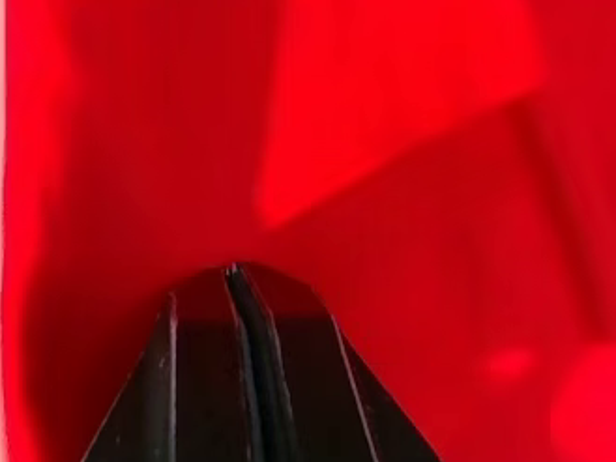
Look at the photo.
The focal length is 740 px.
depth of the point at x=326, y=212	10 cm
camera depth of the point at x=613, y=436	11 cm
the point at x=304, y=245 camera depth	10 cm
camera-to-point at x=401, y=229 distance	11 cm
